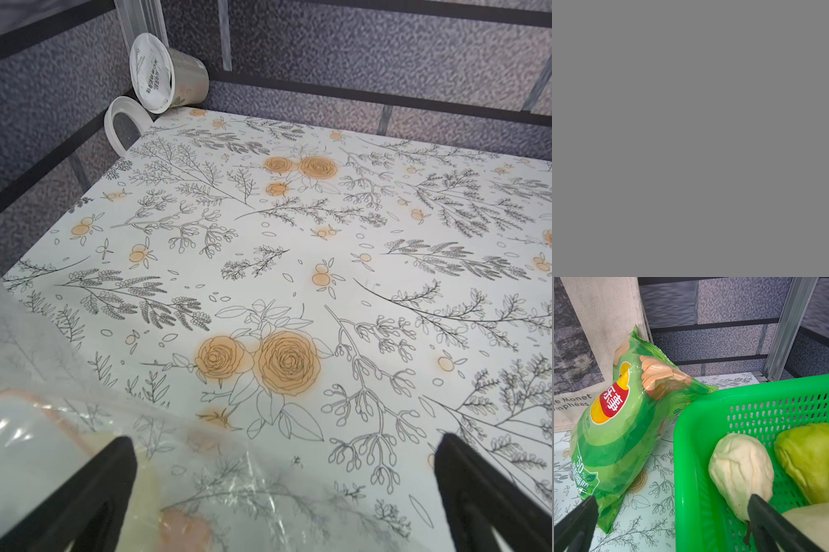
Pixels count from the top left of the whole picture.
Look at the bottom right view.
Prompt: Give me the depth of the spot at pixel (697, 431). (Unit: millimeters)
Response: 170 millimeters.

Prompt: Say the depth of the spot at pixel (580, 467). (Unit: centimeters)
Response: 15.4 centimeters.

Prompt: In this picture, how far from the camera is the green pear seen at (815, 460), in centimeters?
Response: 17.0 centimeters.

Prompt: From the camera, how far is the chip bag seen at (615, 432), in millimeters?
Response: 143 millimeters.

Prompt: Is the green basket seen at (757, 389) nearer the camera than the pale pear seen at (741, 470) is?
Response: No.

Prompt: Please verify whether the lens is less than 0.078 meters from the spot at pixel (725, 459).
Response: No.

